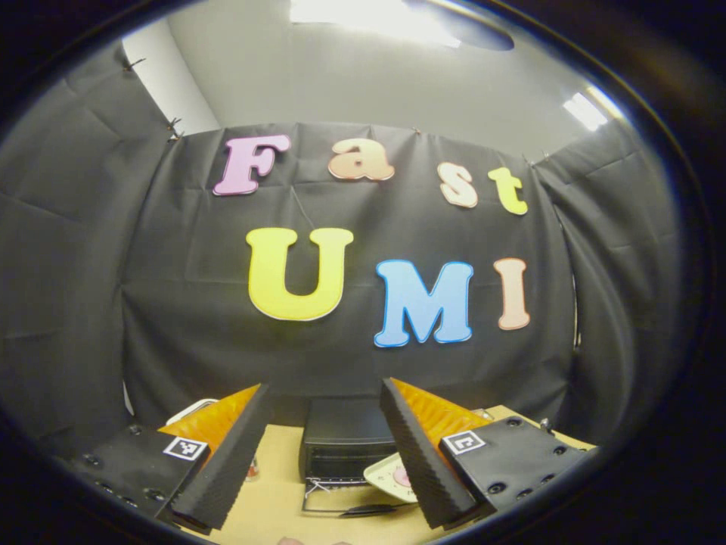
Q1. Between the spot at 383,105 and the spot at 386,194, what's closest to the camera?
A1. the spot at 386,194

Q2. Report the depth value at the spot at 383,362. [mm] No need to be exact.
A2. Maybe 703 millimeters.

Q3. Next, the distance between the spot at 466,359 and the spot at 153,417. [mm] No need to be exact.
A3. About 1204 millimeters, straight-line.

Q4. How far does the camera sit from the spot at 302,137 in mm? No need to be exact.
A4. It's 886 millimeters away.

Q5. In this picture, how far from the camera is the spot at 466,359 in mm? No need to be exact.
A5. The spot at 466,359 sits about 740 millimeters away.

